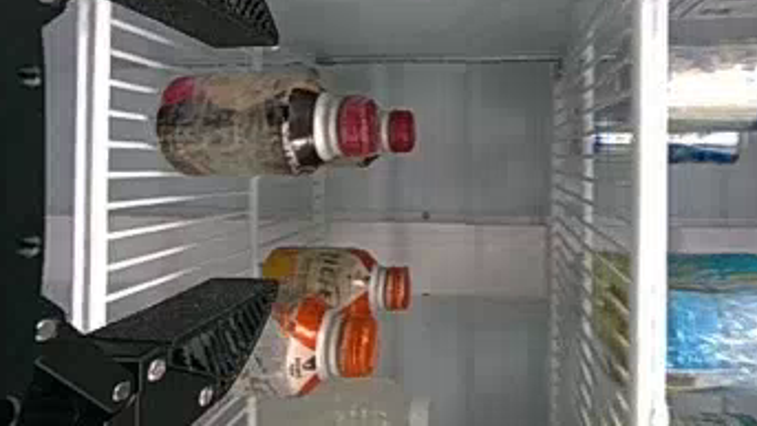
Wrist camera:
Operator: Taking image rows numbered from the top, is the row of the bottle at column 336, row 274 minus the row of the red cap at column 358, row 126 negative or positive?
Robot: positive
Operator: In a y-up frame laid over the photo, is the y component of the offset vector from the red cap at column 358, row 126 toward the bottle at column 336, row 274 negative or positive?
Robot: negative
